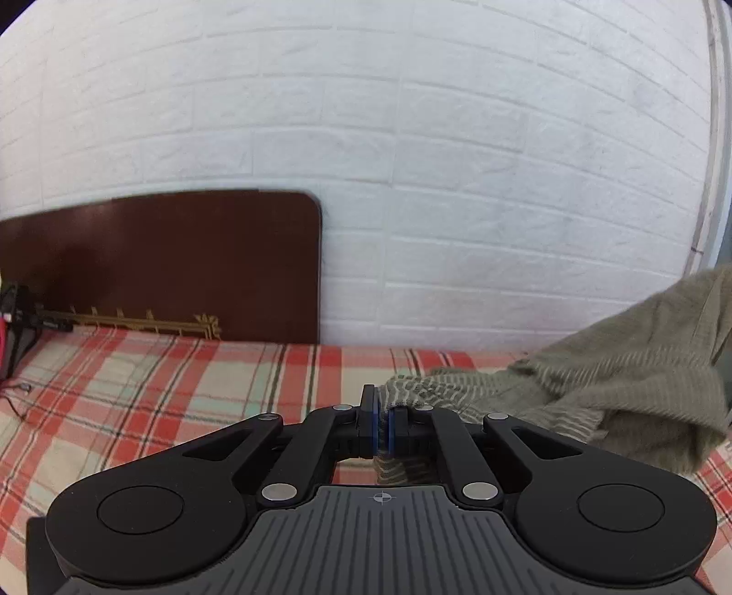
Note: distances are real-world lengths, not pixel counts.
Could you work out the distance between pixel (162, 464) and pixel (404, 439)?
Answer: 6.8 cm
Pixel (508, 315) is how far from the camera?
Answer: 56.6 cm
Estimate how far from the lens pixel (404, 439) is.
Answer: 9.7 cm
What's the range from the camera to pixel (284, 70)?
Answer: 38.1 cm
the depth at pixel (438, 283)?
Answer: 53.7 cm
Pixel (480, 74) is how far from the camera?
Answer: 38.5 cm
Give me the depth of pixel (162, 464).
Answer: 6.1 cm
